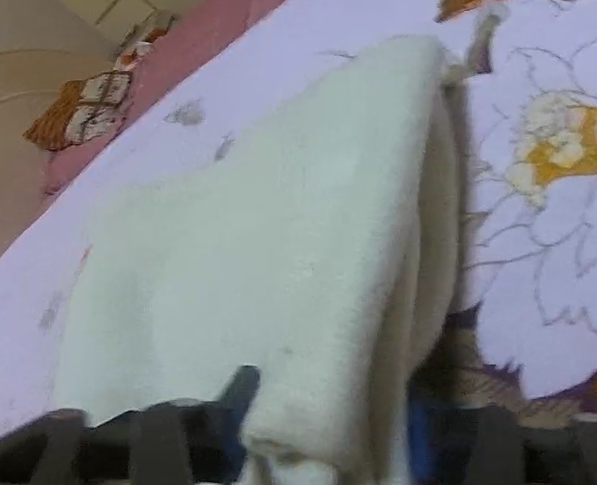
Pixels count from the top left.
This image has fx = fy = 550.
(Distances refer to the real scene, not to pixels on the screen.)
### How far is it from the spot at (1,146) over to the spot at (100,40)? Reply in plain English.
39.9 inches or so.

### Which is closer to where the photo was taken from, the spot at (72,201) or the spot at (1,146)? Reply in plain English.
The spot at (72,201) is closest.

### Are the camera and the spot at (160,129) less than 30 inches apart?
Yep.

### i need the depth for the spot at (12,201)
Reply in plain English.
About 67.8 inches from the camera.

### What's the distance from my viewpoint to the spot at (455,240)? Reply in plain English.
That's 6.4 inches.

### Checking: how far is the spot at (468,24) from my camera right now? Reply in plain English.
The camera is 8.9 inches from the spot at (468,24).

